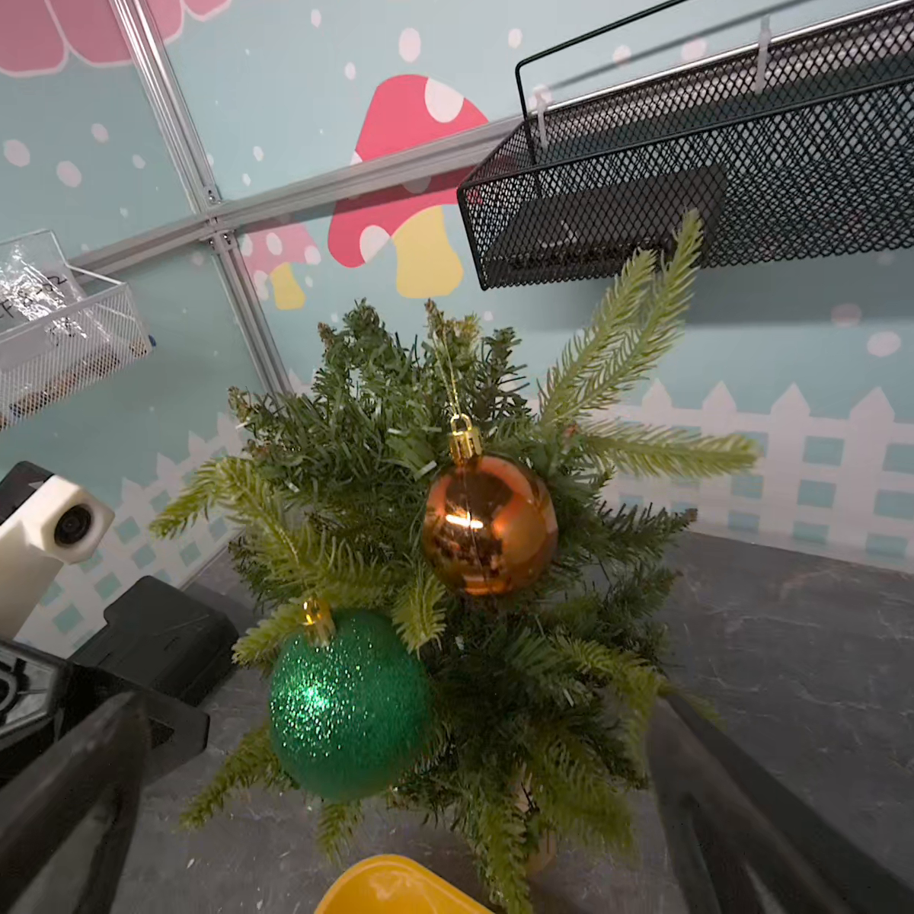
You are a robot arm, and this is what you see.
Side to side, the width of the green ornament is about 0.05m.
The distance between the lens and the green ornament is 0.17m.
